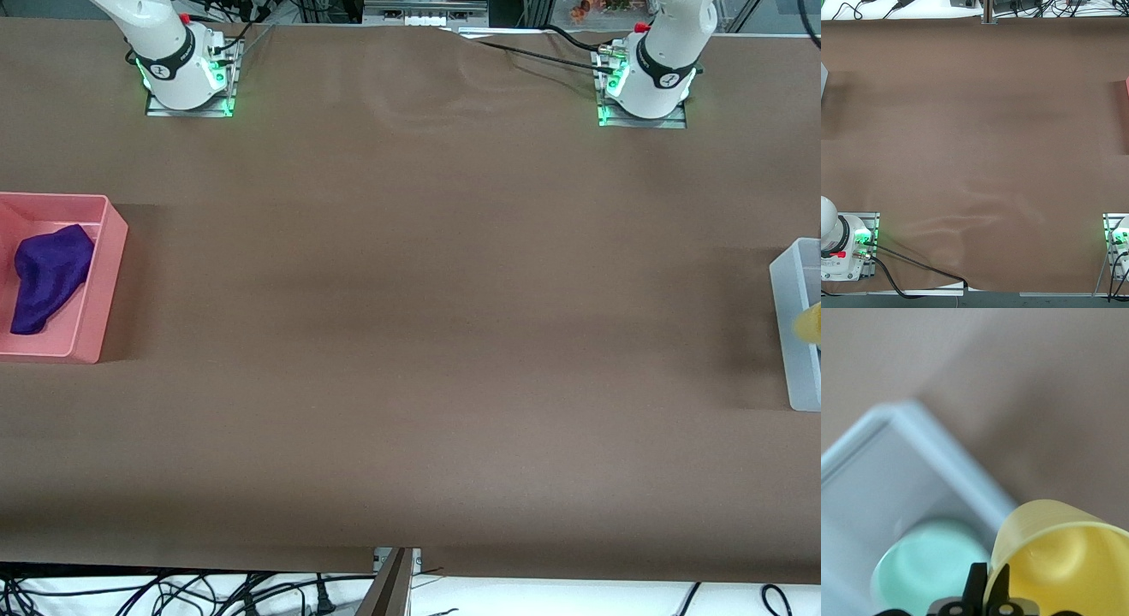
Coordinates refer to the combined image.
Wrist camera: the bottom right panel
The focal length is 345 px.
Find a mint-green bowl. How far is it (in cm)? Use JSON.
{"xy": [924, 565], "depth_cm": 36.5}
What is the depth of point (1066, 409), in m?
0.354
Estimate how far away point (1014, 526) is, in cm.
17.4
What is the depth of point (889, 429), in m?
0.343
